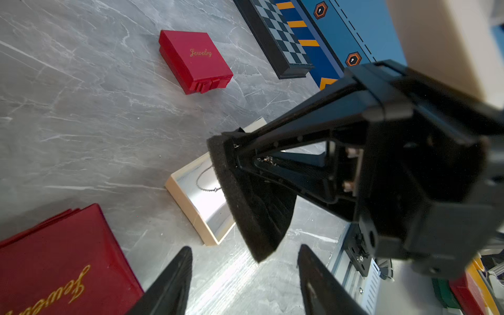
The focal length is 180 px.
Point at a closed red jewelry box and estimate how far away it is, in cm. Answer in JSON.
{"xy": [195, 60], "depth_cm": 26.3}
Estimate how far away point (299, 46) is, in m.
0.540
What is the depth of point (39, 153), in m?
0.158
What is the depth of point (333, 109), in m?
0.089
